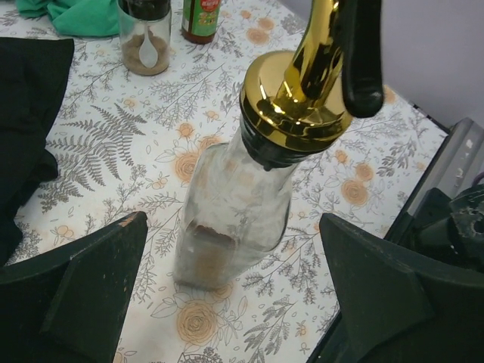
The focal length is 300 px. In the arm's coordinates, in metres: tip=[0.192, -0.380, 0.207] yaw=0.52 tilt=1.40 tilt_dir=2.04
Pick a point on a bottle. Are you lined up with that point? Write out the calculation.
Bottle: pixel (200, 13)
Going straight down, the gripper lands at: (233, 220)
Offset right in the image ~ -0.022 m
Offset up in the image ~ 0.350 m
Image right, in the arm's axes = (cos(yaw), sin(yaw)) = (cos(0.52), sin(0.52)) = (0.868, 0.497)
Image up, in the arm's axes = (-sin(yaw), cos(yaw)) = (-0.497, 0.868)
Move = offset right * image right + offset up * image up = -0.022 * (0.868, 0.497) + 0.350 * (-0.497, 0.868) = (-0.193, 0.293) m
Goal = tip + move = (0.192, -0.380) + (-0.193, 0.293) = (-0.001, -0.087) m
Distance to move = sqrt((-0.193)**2 + 0.293**2) = 0.351 m
Lined up (within 0.02 m)? 0.351 >= 0.02, so no
